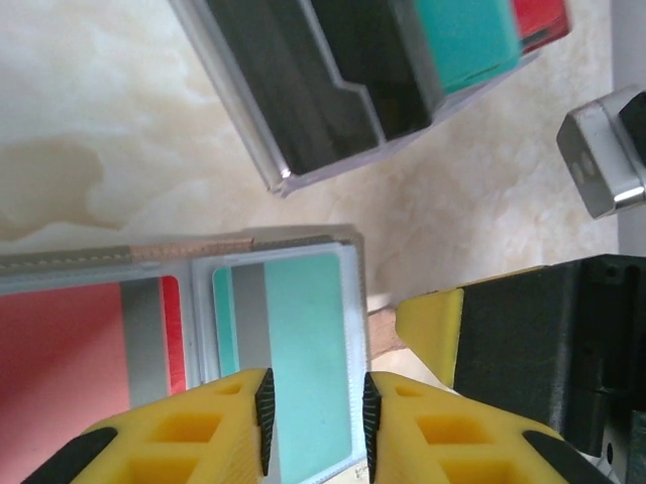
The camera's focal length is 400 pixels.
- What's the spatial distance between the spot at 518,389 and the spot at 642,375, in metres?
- Close to 0.035 metres.
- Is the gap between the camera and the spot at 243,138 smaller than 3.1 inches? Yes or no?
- no
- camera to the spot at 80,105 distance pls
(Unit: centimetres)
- 11.4 centimetres.
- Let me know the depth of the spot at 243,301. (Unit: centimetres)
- Around 13.7 centimetres.
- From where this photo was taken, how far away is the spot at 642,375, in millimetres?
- Estimated at 119 millimetres.
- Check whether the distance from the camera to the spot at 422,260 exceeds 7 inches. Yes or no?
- yes
